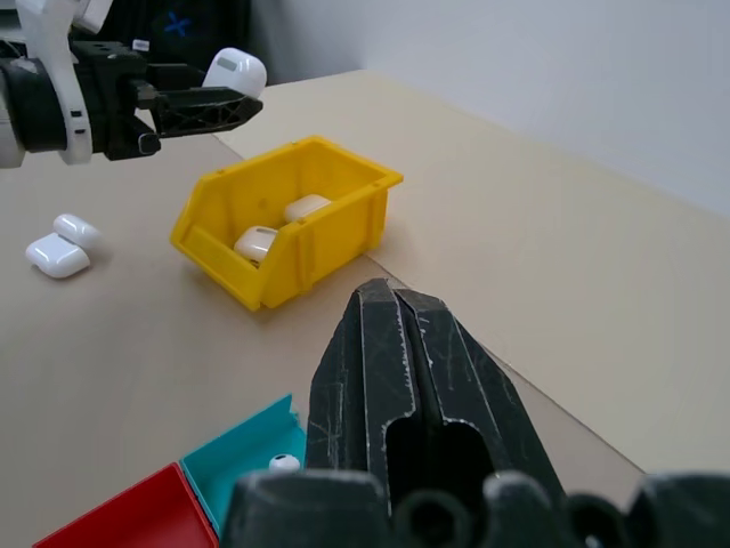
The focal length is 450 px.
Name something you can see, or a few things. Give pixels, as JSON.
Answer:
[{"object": "yellow bin", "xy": [286, 223]}]

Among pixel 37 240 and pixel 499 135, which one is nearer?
pixel 37 240

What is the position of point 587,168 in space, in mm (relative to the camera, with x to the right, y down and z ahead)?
(322, -147, 634)

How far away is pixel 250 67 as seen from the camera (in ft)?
1.014

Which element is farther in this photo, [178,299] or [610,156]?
[610,156]

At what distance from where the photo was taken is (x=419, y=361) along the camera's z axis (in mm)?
67

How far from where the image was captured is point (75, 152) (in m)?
0.254

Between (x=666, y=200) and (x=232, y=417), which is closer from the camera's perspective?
(x=232, y=417)

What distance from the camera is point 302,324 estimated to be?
1.182ft

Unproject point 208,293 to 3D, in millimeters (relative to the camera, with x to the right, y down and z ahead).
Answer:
(-130, 18, 383)

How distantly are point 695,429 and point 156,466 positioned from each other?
1.153 ft

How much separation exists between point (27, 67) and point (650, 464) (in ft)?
1.414

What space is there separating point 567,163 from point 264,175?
0.447 m

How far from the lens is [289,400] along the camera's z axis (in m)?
0.275

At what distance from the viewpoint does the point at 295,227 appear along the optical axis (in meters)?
0.340

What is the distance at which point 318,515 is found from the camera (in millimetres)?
44

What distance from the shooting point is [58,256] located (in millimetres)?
378

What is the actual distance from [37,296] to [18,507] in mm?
188
